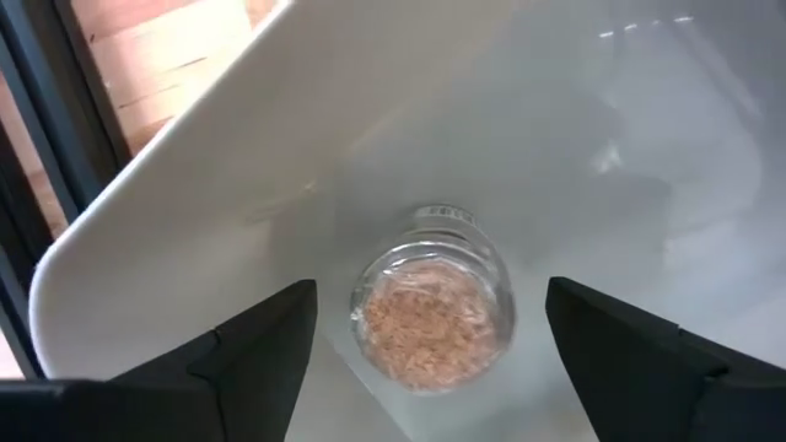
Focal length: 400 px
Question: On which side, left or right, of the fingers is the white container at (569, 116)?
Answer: For the white container at (569, 116), it's right.

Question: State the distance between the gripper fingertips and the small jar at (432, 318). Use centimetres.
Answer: The gap is 2.0 cm.

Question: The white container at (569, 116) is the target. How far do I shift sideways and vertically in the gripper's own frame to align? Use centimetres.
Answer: It's 4.6 cm to the right and 4.5 cm up in the gripper's frame.

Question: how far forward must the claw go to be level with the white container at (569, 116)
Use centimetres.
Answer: Approximately 3.6 cm.

